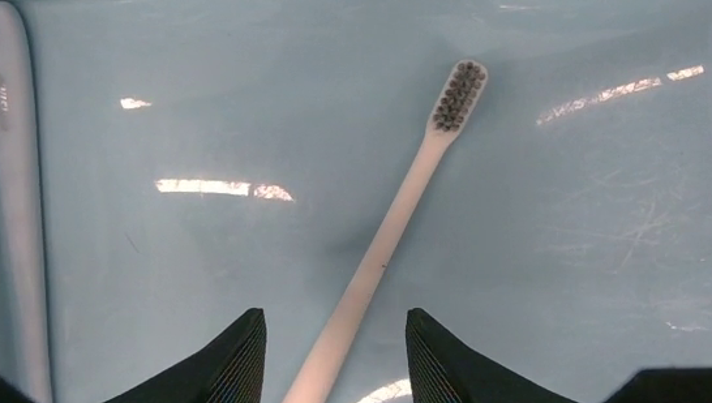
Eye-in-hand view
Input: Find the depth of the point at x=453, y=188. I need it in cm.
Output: around 16.6 centimeters
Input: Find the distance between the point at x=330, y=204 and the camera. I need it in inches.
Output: around 6.8 inches
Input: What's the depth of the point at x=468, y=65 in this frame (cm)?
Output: around 15.7 centimeters
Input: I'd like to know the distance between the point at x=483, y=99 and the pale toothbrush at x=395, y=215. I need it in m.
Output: around 0.042 meters
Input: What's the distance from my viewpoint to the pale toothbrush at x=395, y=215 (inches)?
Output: around 6.7 inches
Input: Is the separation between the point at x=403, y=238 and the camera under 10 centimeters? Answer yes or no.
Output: no
